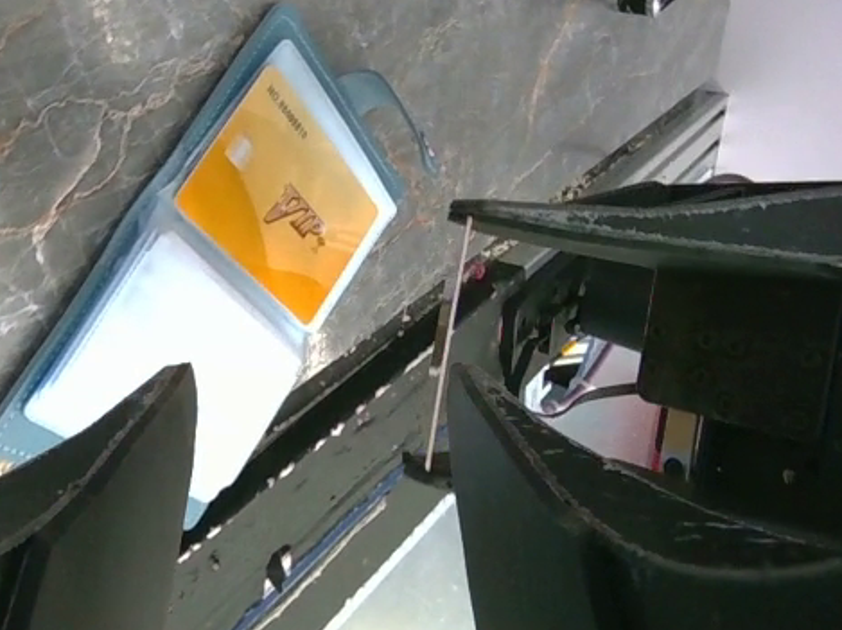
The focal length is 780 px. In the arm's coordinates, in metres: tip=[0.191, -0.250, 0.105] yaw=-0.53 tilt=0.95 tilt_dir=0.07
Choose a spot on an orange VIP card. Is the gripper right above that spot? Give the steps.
Orange VIP card: at (284, 205)
Where the gripper would land: (45, 256)
Offset right in the image ~ 0.082 m
Offset up in the image ~ -0.003 m
Image right, in the arm's axes = (cos(yaw), sin(yaw)) = (cos(-0.53), sin(-0.53)) = (0.863, -0.506)
Image up, in the arm's axes = (-sin(yaw), cos(yaw)) = (0.506, 0.863)
Move = offset right * image right + offset up * image up = 0.082 * (0.863, -0.506) + (-0.003) * (0.506, 0.863) = (0.069, -0.044) m
Target = tip + move = (0.191, -0.250) + (0.069, -0.044) = (0.260, -0.294) m
Length of the move = sqrt(0.069**2 + (-0.044)**2) = 0.082 m
Lined up (within 0.02 m)? 0.082 >= 0.02, so no
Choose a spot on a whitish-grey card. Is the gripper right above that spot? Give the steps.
Whitish-grey card: at (160, 341)
Where the gripper would land: (45, 256)
Offset right in the image ~ 0.028 m
Offset up in the image ~ -0.034 m
Image right, in the arm's axes = (cos(yaw), sin(yaw)) = (cos(-0.53), sin(-0.53)) = (0.863, -0.506)
Image up, in the arm's axes = (-sin(yaw), cos(yaw)) = (0.506, 0.863)
Move = offset right * image right + offset up * image up = 0.028 * (0.863, -0.506) + (-0.034) * (0.506, 0.863) = (0.007, -0.044) m
Target = tip + move = (0.191, -0.250) + (0.007, -0.044) = (0.198, -0.294) m
Length of the move = sqrt(0.007**2 + (-0.044)**2) = 0.045 m
Lined up (within 0.02 m)? 0.045 >= 0.02, so no
